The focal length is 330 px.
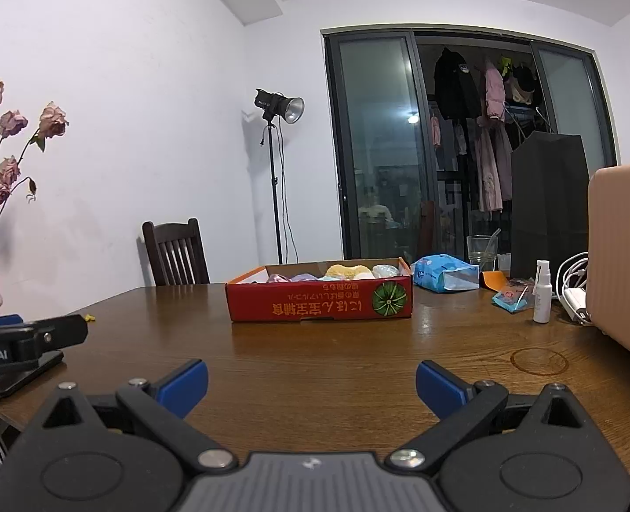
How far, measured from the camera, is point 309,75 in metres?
2.082

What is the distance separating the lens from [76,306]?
778 millimetres

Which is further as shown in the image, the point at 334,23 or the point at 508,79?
the point at 508,79

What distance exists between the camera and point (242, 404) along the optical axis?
295 millimetres

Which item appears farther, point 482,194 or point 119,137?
point 482,194

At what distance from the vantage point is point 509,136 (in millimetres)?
2837

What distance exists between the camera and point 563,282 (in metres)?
0.442

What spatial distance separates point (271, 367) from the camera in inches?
14.93

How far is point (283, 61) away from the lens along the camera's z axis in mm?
2092

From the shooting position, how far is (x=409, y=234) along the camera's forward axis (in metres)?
2.235

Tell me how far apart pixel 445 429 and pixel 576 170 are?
2.160ft

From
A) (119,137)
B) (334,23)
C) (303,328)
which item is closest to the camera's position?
(303,328)

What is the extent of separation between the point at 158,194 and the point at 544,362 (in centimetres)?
136.0

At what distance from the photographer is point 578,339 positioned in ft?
1.075

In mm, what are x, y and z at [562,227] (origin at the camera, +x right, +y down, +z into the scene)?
(468, -67, 487)

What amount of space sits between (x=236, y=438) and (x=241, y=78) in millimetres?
2360

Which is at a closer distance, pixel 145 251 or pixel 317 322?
pixel 317 322

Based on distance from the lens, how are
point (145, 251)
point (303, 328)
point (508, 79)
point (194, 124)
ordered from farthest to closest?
point (508, 79), point (194, 124), point (145, 251), point (303, 328)

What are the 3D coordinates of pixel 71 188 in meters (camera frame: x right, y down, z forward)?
(-0.730, -0.225, 0.769)

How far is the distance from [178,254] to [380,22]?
2.138 meters

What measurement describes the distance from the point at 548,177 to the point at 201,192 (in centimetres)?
150.0

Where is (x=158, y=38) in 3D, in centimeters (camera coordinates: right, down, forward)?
(-70.7, -102.0, 113.2)

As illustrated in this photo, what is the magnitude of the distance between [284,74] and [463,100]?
151.3 centimetres
